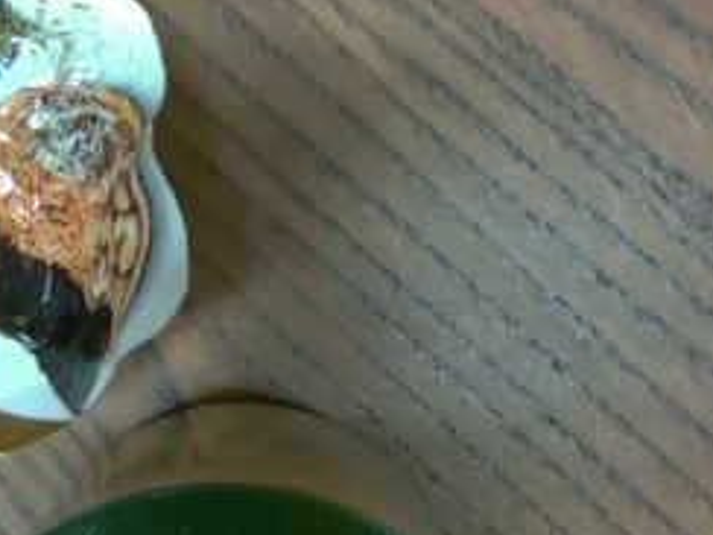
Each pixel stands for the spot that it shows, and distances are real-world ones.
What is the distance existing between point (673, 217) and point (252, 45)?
0.245 ft

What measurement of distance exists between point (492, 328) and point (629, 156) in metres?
0.036

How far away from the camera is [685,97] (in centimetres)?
16.3

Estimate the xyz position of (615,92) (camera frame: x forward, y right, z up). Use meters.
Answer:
(0.163, 0.041, 0.028)

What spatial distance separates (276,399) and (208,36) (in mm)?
61

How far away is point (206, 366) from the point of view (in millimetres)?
157

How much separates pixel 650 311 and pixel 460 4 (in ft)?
0.195

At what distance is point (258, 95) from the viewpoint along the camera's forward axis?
15.8cm

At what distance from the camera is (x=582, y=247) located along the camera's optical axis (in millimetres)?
163

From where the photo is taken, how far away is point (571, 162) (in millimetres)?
162

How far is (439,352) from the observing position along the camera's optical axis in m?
0.160

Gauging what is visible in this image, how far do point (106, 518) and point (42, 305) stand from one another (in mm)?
45

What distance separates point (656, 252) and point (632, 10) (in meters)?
0.040

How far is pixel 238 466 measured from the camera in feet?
0.373

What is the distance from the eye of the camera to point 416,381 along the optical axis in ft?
0.525

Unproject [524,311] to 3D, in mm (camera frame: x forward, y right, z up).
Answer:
(162, 27, -7)

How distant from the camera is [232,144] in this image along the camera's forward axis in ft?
0.516

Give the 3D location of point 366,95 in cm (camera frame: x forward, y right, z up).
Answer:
(15.9, 0.1, 2.8)

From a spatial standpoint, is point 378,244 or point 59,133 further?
point 378,244
